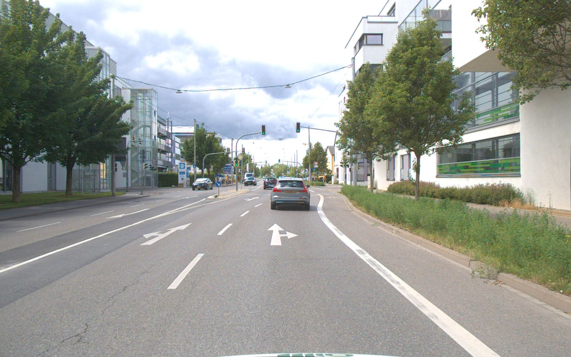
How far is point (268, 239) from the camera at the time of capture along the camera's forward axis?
1166cm

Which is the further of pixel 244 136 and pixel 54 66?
pixel 244 136

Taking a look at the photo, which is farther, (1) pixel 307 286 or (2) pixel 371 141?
(2) pixel 371 141

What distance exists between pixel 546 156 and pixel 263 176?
123 feet

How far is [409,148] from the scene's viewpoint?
18.5m

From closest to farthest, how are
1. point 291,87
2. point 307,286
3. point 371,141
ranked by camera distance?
1. point 307,286
2. point 371,141
3. point 291,87

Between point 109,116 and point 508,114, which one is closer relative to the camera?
point 508,114

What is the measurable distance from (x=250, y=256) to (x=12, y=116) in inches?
918

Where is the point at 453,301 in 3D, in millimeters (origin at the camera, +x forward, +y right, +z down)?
(6176, 2104, 1537)

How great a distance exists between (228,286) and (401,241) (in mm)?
6246

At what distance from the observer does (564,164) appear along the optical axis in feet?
67.5

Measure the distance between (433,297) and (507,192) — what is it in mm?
18941

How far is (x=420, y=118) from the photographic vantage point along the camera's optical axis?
1705cm

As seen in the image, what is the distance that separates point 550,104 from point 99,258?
20.2 metres

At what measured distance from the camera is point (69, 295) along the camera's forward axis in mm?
6225

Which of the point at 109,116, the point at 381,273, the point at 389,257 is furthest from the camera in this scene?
the point at 109,116

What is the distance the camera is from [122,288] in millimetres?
6581

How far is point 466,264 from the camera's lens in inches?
346

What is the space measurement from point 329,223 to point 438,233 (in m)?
5.11

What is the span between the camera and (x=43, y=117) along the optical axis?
27196 millimetres

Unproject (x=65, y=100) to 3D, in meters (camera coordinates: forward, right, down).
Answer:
(31.29, -14.66, -4.66)

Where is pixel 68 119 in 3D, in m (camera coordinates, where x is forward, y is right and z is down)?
(31.28, -14.42, -3.51)

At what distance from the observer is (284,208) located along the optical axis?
922 inches
